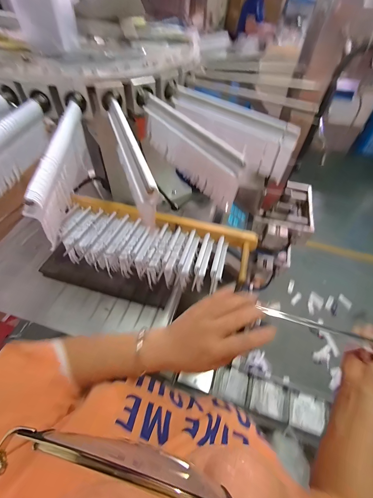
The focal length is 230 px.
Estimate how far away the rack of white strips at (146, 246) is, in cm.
45.0
